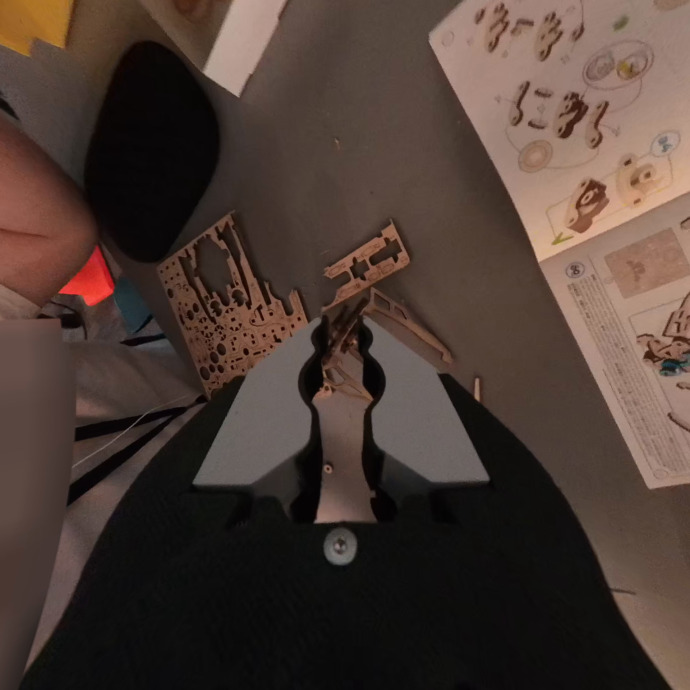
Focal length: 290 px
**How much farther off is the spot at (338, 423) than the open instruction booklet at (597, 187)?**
approx. 123mm

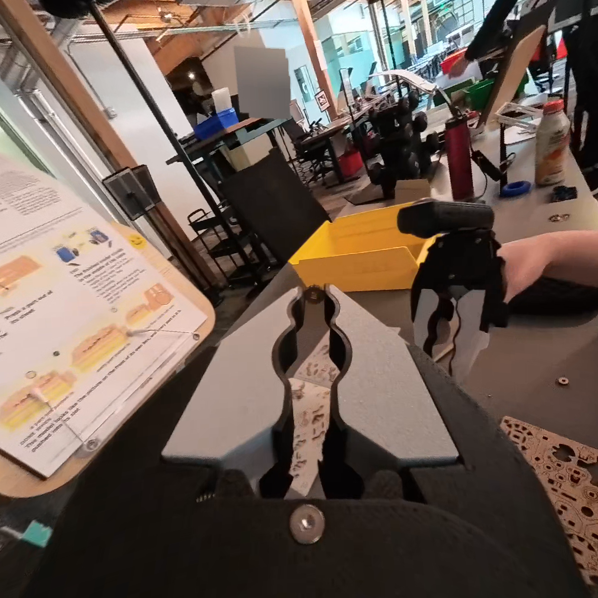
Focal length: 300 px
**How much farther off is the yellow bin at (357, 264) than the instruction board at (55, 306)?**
approx. 197mm

